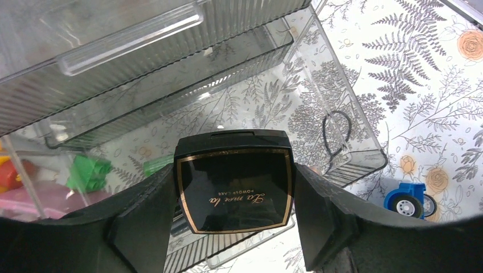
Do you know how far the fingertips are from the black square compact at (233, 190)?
0.018 m.
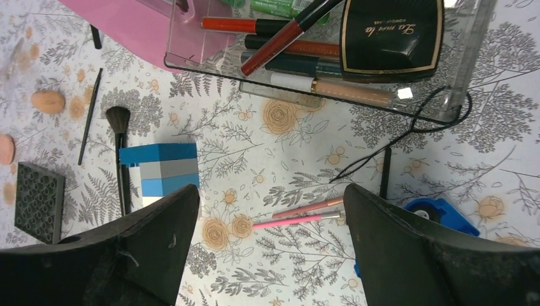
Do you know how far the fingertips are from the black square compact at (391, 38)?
0.134 m.
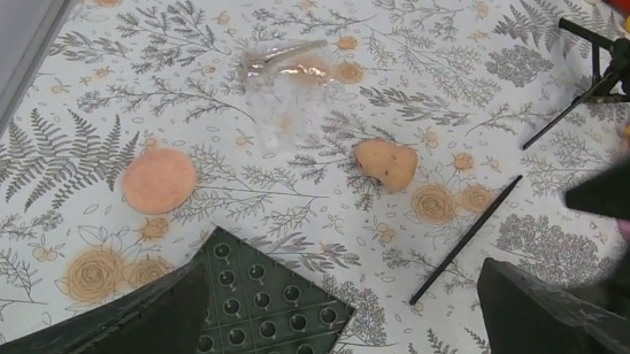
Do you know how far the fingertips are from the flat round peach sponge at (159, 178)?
0.302 m.
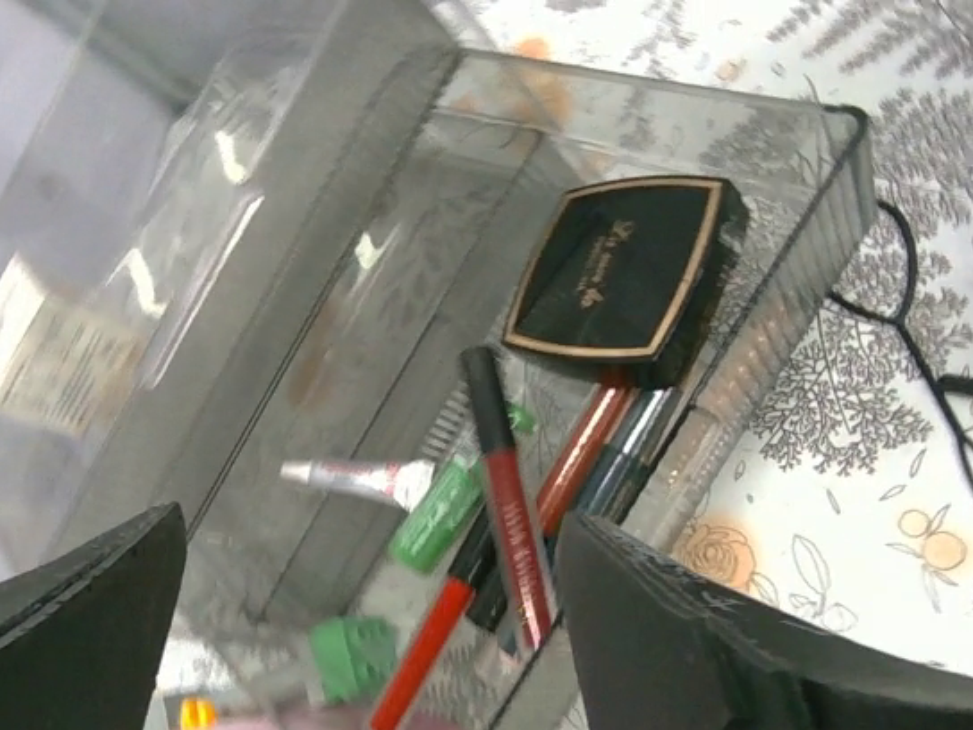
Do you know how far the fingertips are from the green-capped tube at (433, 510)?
0.122 m.
